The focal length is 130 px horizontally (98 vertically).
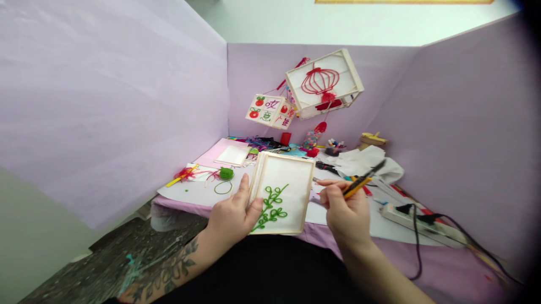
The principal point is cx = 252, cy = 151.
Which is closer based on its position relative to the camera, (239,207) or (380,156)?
(239,207)

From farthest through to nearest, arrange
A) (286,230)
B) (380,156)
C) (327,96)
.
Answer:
(380,156) → (327,96) → (286,230)

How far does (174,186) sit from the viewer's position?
425mm

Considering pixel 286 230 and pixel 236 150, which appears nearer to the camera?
pixel 286 230

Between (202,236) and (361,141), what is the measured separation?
0.729m

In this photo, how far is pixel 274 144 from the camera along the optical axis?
0.771 m

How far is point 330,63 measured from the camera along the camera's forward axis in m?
0.444

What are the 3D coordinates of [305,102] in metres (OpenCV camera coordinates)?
(0.187, -0.233, 0.471)

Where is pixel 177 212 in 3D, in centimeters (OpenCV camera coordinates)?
(-25.2, 26.6, 44.1)

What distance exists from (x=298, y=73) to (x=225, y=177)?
557 millimetres

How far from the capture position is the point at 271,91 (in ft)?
2.157

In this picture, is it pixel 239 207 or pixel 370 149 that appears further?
pixel 370 149

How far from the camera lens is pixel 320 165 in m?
0.589

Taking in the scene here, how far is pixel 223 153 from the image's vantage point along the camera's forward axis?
24.93 inches

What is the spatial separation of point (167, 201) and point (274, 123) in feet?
1.698

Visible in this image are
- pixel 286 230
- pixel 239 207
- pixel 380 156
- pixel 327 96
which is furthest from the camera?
pixel 380 156

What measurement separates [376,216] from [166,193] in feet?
1.977

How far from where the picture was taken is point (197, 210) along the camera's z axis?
36.1 centimetres

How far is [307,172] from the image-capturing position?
28.8cm

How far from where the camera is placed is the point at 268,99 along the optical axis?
0.558 metres

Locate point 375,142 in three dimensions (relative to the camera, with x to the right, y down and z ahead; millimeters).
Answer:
(508, -54, 552)

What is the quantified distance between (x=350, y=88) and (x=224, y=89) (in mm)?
550

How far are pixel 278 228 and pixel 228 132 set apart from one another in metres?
0.767
